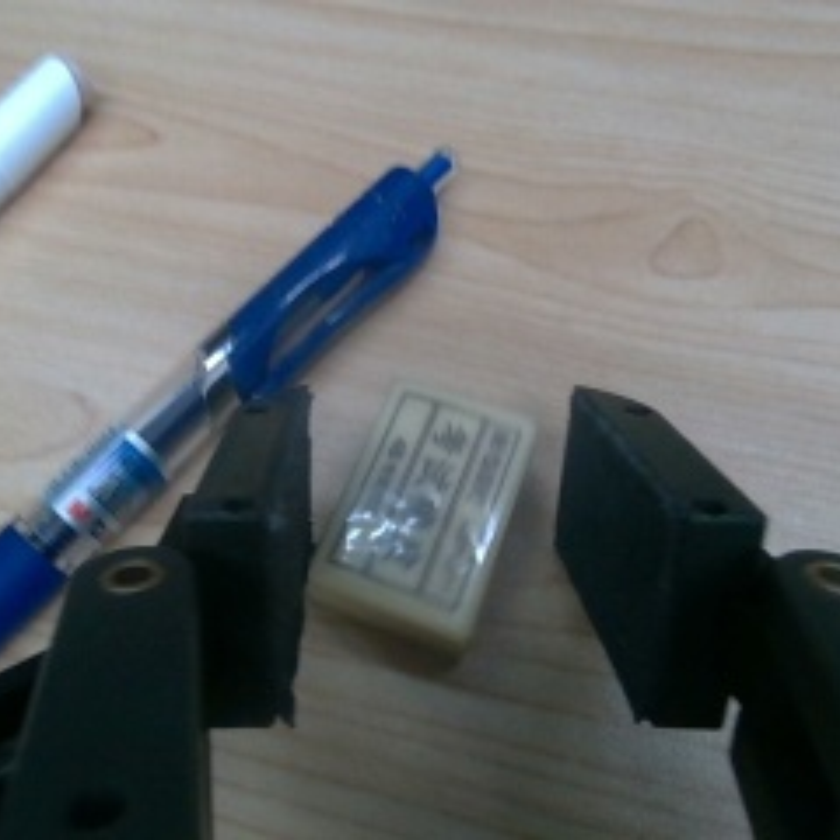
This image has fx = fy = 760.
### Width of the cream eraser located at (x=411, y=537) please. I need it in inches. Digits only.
0.8

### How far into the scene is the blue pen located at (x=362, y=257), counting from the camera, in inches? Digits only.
5.0

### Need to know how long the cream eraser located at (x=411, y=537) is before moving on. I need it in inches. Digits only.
1.4

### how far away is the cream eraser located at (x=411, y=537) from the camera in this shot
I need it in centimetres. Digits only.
10.2

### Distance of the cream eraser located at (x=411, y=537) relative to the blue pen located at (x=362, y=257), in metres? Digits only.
0.049

